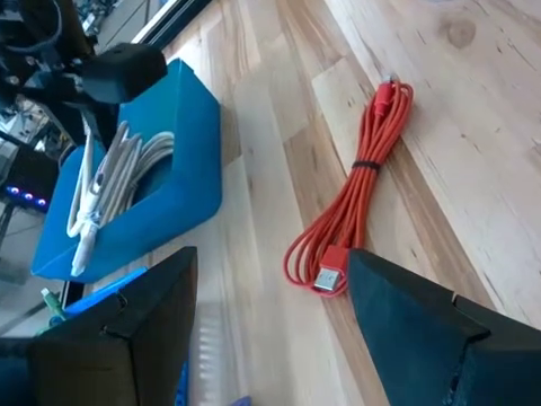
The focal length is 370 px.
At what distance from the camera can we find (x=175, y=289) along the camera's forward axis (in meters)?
0.078

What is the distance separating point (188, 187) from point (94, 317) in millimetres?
252

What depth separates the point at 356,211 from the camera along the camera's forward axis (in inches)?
9.37

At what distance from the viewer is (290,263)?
0.872 ft

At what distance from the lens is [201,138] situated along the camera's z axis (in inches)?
13.95

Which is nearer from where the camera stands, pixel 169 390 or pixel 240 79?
pixel 169 390

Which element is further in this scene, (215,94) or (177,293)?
(215,94)

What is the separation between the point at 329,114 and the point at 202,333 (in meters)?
0.206

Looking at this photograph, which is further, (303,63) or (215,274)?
(303,63)

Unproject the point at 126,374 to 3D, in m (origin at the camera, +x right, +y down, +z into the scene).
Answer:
(-0.022, 0.026, 0.054)

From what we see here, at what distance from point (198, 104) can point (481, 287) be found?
0.299 m

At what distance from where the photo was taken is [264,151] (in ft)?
1.115

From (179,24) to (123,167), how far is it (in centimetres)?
34.1

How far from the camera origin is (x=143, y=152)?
1.433 feet

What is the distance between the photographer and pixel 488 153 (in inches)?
8.41

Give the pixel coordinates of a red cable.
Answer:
(361,193)

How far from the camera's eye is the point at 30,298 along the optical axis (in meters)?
2.592

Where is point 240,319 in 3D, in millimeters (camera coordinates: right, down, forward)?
(-23, 87, 272)
